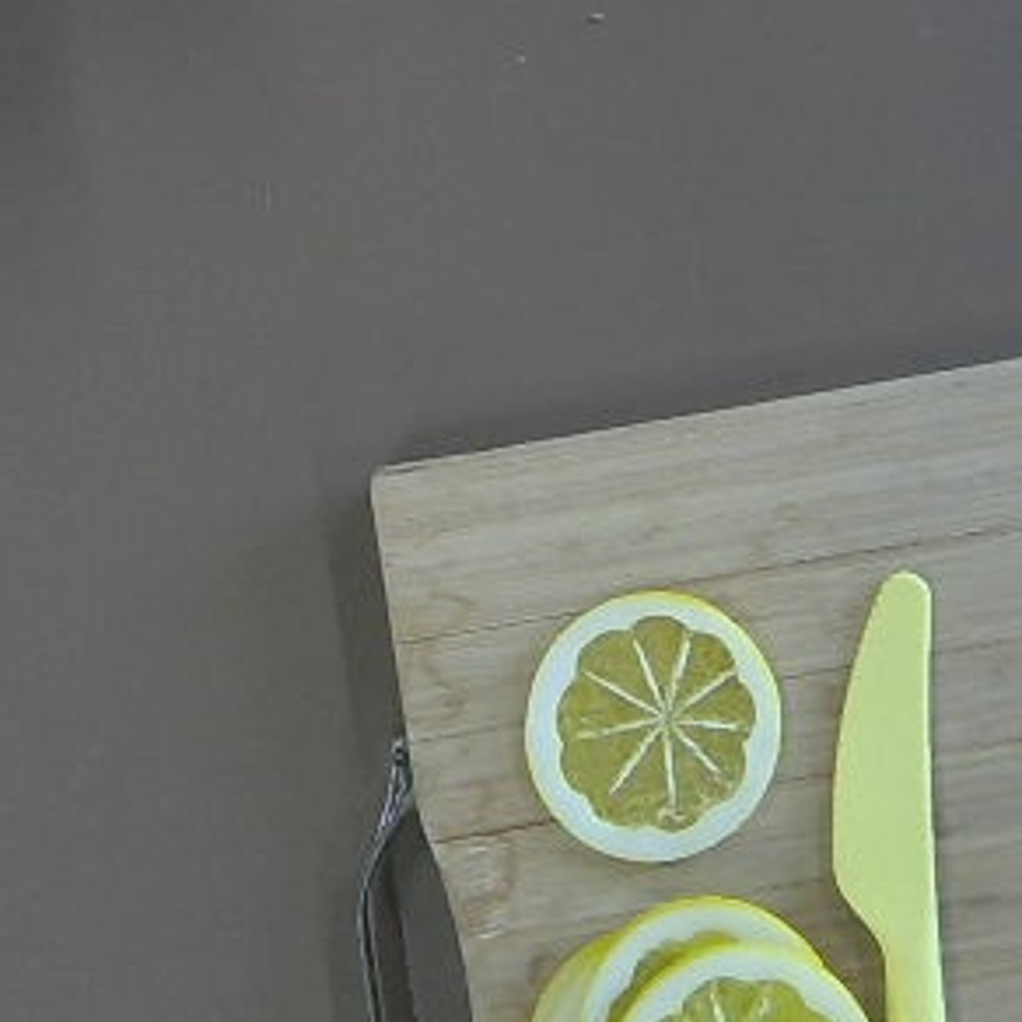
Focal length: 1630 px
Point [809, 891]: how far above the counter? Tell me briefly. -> It's 2.0 centimeters up.
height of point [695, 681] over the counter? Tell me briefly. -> Its height is 2.2 centimeters.
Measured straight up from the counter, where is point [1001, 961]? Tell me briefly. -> Its height is 1.9 centimeters.
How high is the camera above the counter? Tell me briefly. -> It's 39.8 centimeters up.
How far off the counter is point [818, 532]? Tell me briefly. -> It's 1.7 centimeters up.
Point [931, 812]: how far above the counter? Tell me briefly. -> It's 2.3 centimeters up.
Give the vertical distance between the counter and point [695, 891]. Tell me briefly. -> It's 2.0 centimeters up.
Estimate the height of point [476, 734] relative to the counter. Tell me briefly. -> It's 1.9 centimeters up.
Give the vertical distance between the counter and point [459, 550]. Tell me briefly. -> It's 1.7 centimeters up.
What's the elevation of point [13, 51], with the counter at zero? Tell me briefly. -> It's 0.0 centimeters up.
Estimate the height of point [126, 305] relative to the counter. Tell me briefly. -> It's 0.0 centimeters up.
